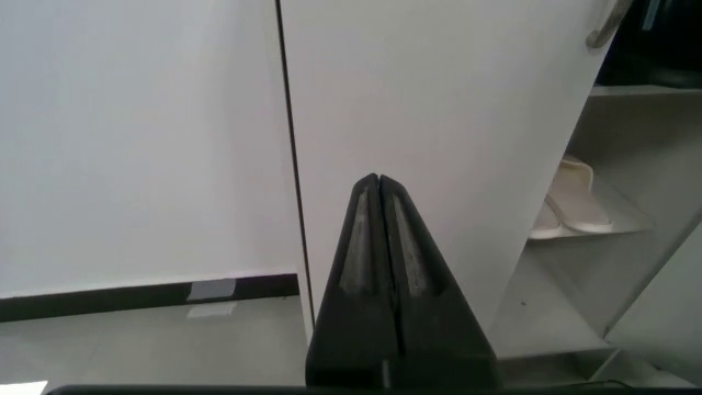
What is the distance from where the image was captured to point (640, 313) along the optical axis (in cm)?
53.7

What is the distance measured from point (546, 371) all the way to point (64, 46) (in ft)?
3.08

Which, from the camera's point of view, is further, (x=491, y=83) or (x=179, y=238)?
(x=179, y=238)

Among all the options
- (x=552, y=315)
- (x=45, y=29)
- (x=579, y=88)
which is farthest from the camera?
(x=552, y=315)

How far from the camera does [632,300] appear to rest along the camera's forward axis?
0.54 meters

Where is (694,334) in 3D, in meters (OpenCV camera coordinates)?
(0.493, 0.189, 0.507)

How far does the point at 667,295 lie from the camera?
1.652 feet

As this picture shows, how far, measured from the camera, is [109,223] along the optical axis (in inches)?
26.19

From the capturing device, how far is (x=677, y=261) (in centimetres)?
47.6

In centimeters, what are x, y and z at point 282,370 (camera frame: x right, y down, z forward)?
(-13.3, 33.2, 70.4)

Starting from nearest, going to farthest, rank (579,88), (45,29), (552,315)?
(579,88), (45,29), (552,315)

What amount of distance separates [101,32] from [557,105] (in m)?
0.55

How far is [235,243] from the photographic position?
2.403 ft

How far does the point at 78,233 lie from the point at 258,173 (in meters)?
0.37

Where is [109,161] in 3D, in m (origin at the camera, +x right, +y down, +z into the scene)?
(-0.396, -0.066, 0.585)

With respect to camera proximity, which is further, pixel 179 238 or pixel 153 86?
pixel 179 238

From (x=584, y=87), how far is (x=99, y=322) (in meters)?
0.95

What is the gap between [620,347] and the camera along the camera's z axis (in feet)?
1.92

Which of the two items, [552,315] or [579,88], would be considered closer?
[579,88]

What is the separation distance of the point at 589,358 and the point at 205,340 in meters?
0.74

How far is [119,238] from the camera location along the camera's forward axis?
0.69 meters

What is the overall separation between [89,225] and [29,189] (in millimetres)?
107

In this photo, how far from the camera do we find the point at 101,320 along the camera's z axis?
2.534 ft
